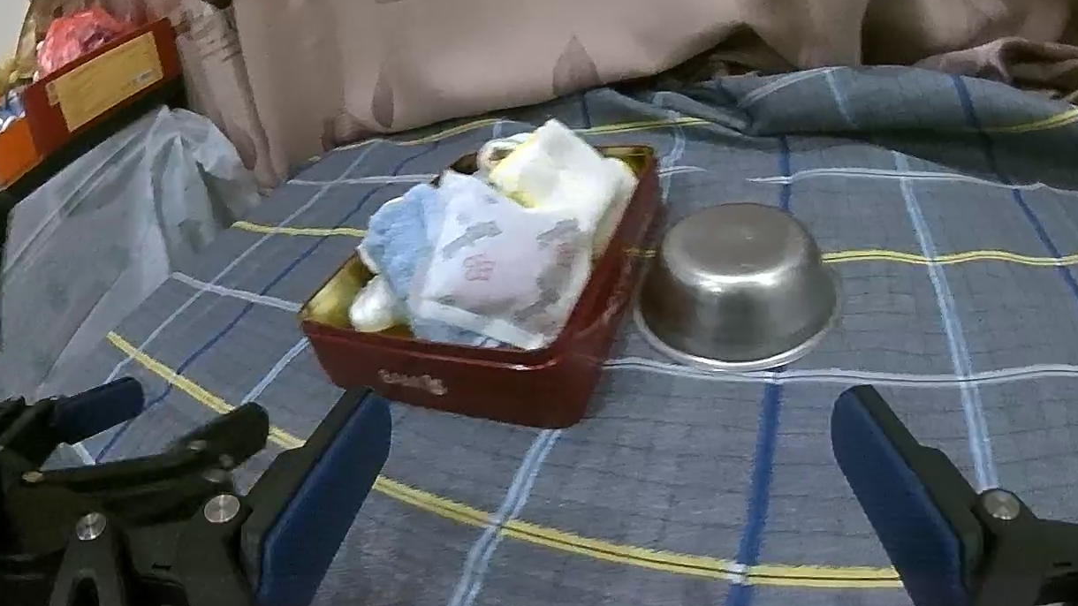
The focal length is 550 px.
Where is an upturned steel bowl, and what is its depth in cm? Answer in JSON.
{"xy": [740, 290], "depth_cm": 27.3}
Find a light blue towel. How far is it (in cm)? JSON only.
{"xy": [395, 237], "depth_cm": 29.0}
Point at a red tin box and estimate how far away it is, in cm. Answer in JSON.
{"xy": [474, 387], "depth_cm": 25.4}
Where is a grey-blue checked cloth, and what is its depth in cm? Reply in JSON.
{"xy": [1013, 387], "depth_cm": 21.3}
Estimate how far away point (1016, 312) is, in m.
0.26
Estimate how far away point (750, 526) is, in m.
0.19
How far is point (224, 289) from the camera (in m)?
0.43
